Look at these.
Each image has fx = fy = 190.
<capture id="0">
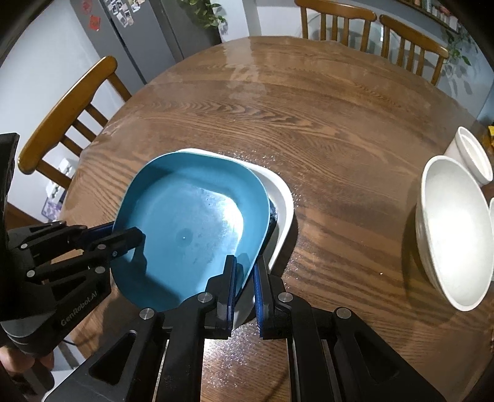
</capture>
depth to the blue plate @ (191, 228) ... 0.15 meters
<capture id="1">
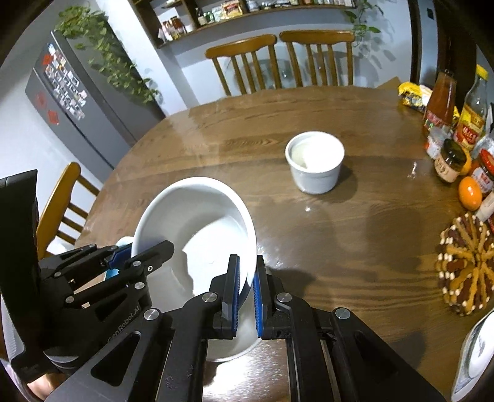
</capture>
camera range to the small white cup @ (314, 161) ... 0.28 meters
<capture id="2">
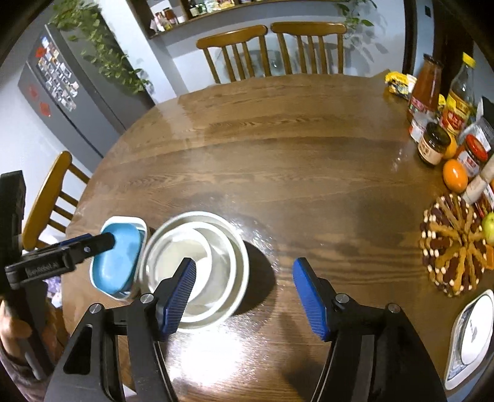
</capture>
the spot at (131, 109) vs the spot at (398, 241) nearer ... the spot at (398, 241)
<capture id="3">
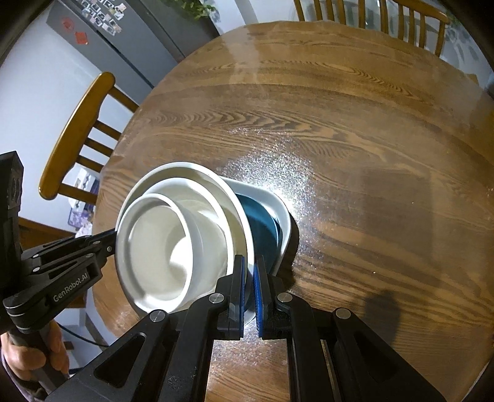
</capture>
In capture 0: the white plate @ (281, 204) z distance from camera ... 0.14 meters
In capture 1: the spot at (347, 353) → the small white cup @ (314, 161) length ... 0.28 meters
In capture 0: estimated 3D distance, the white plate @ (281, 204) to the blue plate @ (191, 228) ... 0.07 meters
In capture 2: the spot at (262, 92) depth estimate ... 0.44 meters
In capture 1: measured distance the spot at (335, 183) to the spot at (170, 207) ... 0.24 meters
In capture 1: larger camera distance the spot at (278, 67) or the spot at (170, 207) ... the spot at (278, 67)
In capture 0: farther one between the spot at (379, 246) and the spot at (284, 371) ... the spot at (379, 246)
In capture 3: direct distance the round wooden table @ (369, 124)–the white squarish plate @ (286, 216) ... 0.17 meters
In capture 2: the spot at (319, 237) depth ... 0.23 meters
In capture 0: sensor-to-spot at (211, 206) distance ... 0.15 meters
